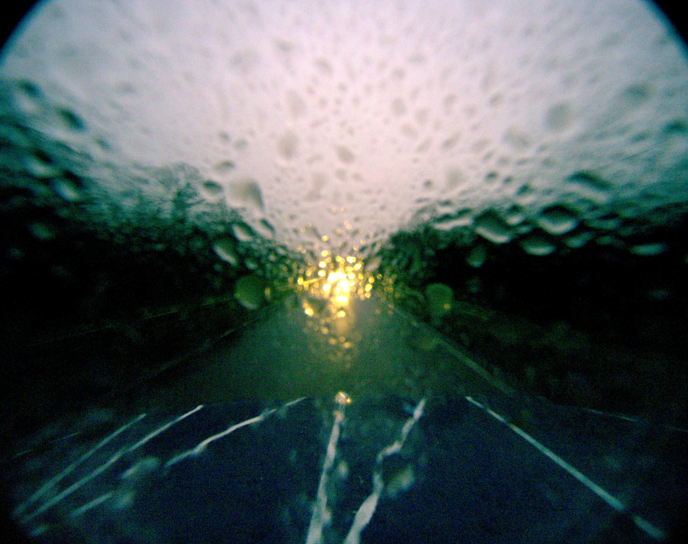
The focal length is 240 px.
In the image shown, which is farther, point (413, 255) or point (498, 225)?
point (413, 255)

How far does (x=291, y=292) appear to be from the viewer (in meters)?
19.0

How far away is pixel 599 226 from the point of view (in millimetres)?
8899

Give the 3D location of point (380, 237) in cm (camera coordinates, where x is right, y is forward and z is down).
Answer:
(968, 6593, -1014)

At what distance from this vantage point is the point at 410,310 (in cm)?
995

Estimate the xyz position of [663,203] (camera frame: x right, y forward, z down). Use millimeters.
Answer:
(8979, 6815, -2007)

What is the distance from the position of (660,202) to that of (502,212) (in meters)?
6.85

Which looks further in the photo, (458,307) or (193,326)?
(458,307)

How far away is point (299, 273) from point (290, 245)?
59.2 ft

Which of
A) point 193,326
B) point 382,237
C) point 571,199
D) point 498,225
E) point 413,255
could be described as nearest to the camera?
point 193,326

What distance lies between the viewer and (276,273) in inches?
1907

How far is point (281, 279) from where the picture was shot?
50.4m

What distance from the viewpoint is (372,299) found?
13885 mm

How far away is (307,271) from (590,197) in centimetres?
7196

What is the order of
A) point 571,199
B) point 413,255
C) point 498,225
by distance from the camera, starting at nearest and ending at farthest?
point 571,199
point 498,225
point 413,255

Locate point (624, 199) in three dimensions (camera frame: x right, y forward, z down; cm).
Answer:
(974, 844, -261)

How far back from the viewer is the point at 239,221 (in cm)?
4302

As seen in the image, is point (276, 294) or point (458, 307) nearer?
point (458, 307)

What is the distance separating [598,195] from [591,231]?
247cm

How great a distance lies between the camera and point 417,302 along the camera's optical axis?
12267 mm

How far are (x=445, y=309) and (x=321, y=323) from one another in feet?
18.3

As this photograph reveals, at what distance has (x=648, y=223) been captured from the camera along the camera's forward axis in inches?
273

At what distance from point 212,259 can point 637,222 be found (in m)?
26.4
